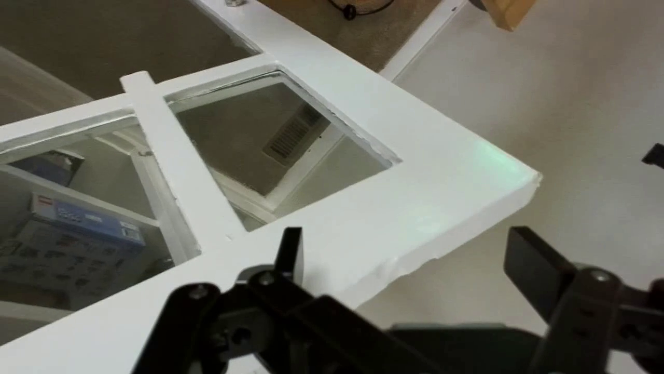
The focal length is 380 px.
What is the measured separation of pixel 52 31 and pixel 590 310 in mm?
1091

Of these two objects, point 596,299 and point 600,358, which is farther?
point 596,299

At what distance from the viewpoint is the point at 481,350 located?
0.289 feet

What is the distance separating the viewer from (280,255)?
0.13m

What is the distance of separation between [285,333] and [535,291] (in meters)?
0.09

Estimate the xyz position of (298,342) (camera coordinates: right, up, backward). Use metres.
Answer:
(-0.009, -0.037, -0.092)

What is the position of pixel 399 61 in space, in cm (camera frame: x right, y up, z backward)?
(22.3, 44.6, -131.7)

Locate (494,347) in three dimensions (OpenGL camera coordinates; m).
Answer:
(0.037, -0.037, -0.089)

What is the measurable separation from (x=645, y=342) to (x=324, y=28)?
1.18m

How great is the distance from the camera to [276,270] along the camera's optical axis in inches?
4.86

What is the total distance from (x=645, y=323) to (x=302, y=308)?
0.327ft

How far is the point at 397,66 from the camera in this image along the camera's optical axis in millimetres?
1311

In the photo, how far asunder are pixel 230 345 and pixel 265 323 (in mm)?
12

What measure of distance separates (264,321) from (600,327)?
3.35 inches

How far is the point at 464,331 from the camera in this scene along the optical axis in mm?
95

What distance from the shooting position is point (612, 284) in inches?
4.39

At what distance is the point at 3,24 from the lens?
801 millimetres

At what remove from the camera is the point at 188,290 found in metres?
0.11

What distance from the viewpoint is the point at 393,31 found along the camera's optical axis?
4.185 feet
